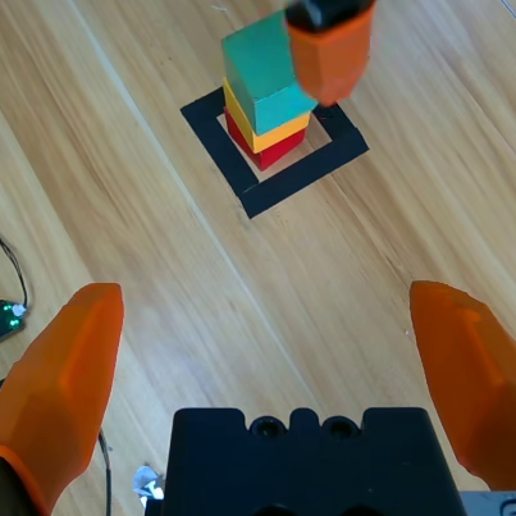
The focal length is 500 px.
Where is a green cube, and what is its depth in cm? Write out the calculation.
Pixel: (260, 72)
Endpoints: (247, 27), (288, 119)
Apparent span = √((288 − 247)² + (119 − 27)²) = 101 px
True span ≈ 5.2 cm
Distance = focal length × true span / apparent span = 500 × 5.2 / 101 = 25.7 cm
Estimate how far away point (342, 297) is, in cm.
35.1
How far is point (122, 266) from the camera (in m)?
0.362
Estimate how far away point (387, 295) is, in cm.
35.0
